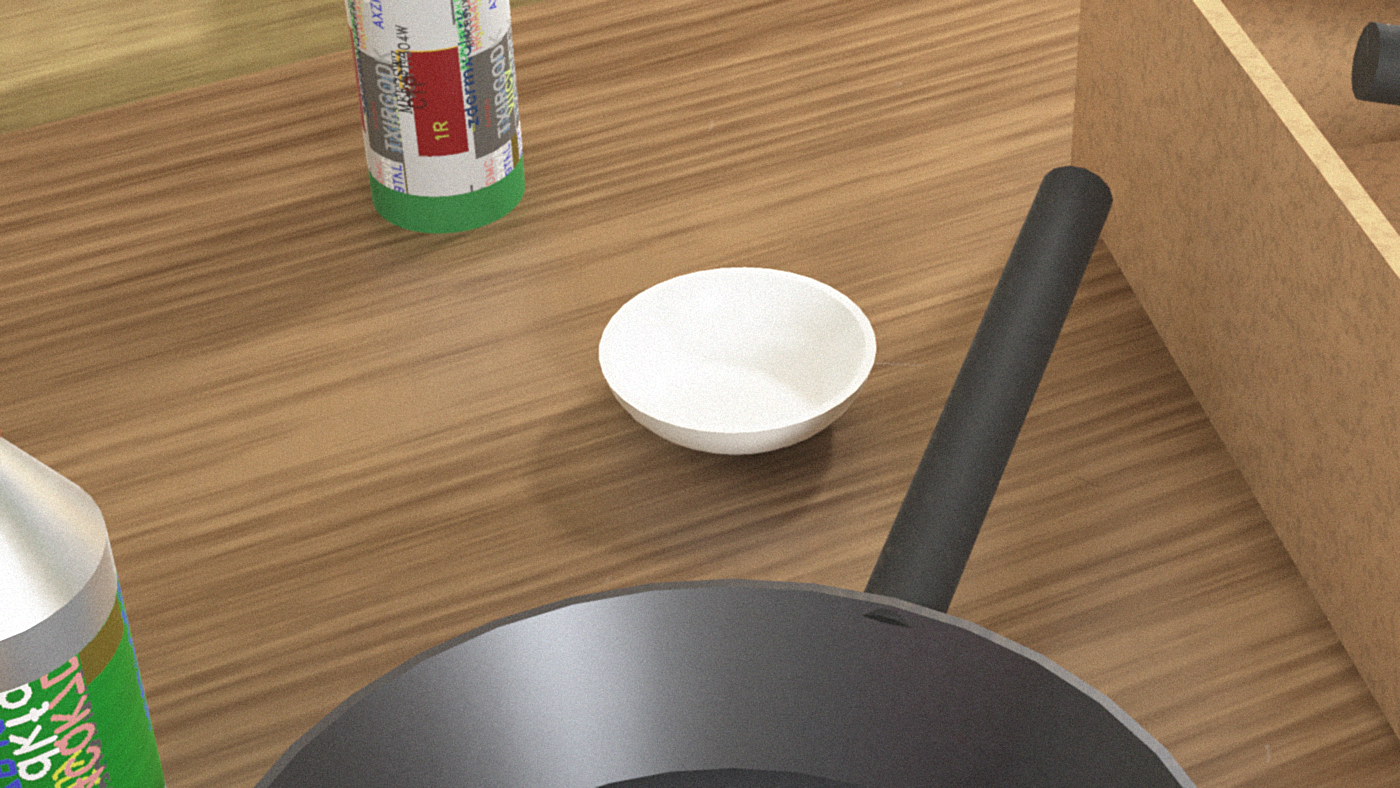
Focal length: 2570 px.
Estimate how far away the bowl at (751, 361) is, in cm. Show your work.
True size ~ 8.1 cm
Edges: (600, 361), (873, 361)
Size in the image = 873 - 600 = 273 px
Depth = focal length * true size / size in the image = 2570 * 8.1 / 273 = 76.3 cm
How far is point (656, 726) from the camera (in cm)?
65.8
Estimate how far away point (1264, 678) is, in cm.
68.5
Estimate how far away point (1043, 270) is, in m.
0.721
